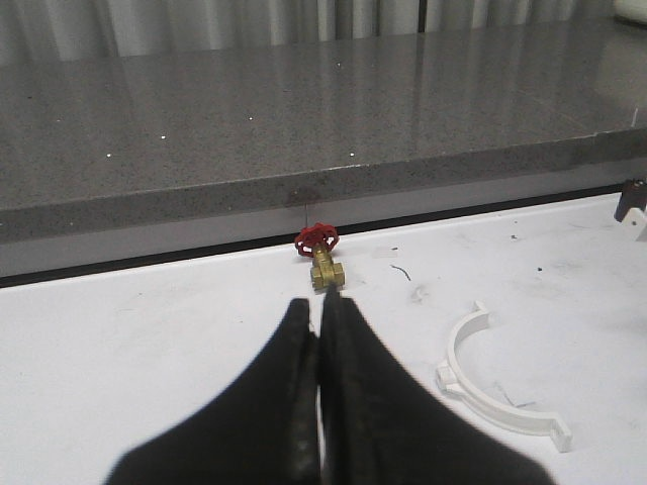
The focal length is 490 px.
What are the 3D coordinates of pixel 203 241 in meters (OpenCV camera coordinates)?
(-0.146, 0.026, 0.598)

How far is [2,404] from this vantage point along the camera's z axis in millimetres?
424

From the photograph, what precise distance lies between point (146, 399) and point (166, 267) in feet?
0.617

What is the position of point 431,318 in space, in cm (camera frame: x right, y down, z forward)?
(10.6, 9.8, 49.3)

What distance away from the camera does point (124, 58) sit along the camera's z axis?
3.512 ft

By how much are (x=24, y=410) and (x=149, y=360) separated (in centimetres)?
10.3

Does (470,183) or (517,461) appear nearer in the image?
(517,461)

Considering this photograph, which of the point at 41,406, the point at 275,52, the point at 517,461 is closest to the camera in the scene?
the point at 517,461

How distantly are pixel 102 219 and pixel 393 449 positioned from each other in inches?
21.51

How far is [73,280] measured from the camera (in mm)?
567

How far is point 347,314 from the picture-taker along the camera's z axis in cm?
10.9

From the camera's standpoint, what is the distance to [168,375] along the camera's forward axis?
0.445 meters

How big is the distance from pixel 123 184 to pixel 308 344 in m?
0.506

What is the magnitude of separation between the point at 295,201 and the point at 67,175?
0.266m

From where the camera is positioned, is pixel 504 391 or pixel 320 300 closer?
pixel 504 391

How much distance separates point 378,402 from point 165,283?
1.696ft

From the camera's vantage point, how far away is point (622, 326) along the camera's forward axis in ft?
1.555

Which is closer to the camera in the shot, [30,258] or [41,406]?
[41,406]

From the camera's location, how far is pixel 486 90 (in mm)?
790

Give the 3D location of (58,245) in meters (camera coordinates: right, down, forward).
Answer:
(-0.297, 0.028, 0.557)

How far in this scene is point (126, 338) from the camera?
1.591 feet

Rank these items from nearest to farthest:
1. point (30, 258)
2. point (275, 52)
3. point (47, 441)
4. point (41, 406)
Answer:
point (47, 441) < point (41, 406) < point (30, 258) < point (275, 52)

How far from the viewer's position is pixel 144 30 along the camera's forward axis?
106.4 cm
